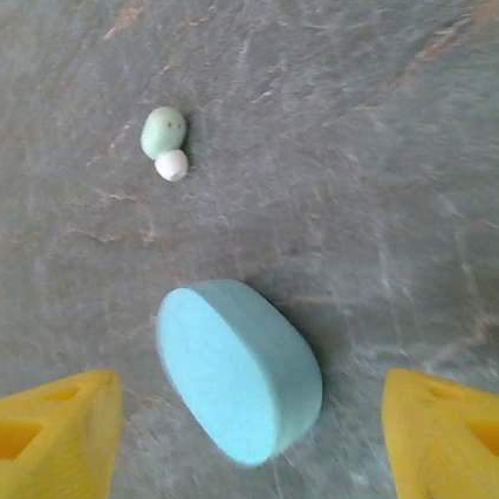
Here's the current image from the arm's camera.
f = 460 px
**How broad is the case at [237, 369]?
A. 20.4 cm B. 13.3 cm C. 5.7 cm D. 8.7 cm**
C. 5.7 cm

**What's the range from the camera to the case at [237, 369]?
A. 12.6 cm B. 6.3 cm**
A. 12.6 cm

